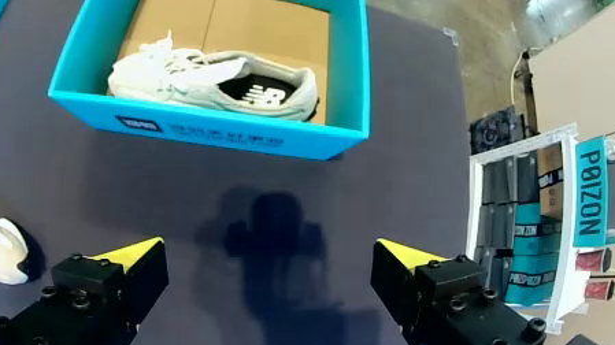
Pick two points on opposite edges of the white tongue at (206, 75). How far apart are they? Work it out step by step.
True span ≈ 8.4 cm
Opposite edges: (175, 82), (245, 67)
Span in pixels = √((245 - 175)² + (82 - 67)²) = 72 px
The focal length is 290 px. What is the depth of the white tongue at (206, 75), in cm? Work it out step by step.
Depth = focal length · true span / span in pixels = 290 · 8.4 / 72 = 33.8 cm
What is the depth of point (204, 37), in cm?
44.8
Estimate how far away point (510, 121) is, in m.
1.11
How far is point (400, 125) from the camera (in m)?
0.47
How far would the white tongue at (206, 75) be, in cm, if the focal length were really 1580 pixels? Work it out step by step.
Depth = focal length · true span / span in pixels = 1580 · 8.4 / 72 = 184.3 cm
